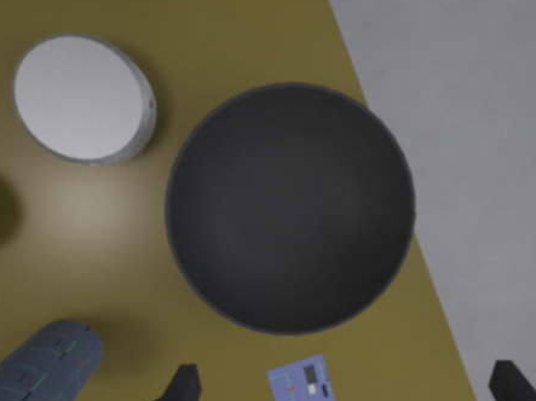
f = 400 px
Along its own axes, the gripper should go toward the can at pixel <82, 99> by 0.16 metres left and 0.06 metres up.
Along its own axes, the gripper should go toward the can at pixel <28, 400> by 0.17 metres left and 0.08 metres down.
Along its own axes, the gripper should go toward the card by 0.02 metres left and 0.21 metres down.
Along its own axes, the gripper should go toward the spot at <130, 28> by 0.14 metres left and 0.10 metres up.
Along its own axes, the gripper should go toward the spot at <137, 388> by 0.16 metres left and 0.17 metres down.
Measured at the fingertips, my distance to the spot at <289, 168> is 0.23 metres.
